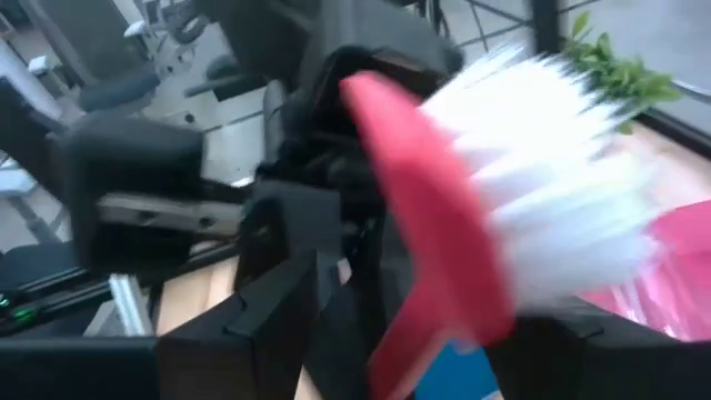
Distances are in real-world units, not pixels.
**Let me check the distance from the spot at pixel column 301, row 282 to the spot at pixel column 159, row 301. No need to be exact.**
Roughly 55 cm

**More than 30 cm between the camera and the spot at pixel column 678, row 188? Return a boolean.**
True

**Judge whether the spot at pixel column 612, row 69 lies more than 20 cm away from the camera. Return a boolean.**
True

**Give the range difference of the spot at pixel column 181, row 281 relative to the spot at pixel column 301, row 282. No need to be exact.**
Roughly 49 cm

